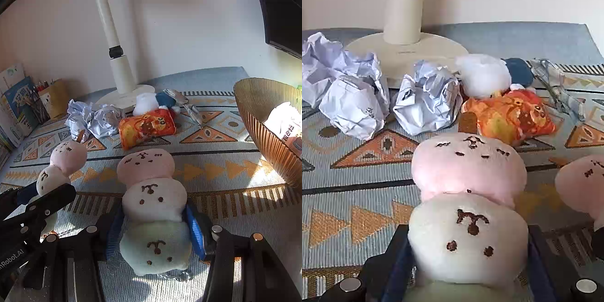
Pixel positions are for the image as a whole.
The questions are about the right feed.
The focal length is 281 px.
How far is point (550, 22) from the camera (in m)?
0.435
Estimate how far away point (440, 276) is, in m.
0.093
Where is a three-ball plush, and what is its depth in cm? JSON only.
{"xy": [467, 248], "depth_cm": 9.4}
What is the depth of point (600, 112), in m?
0.313
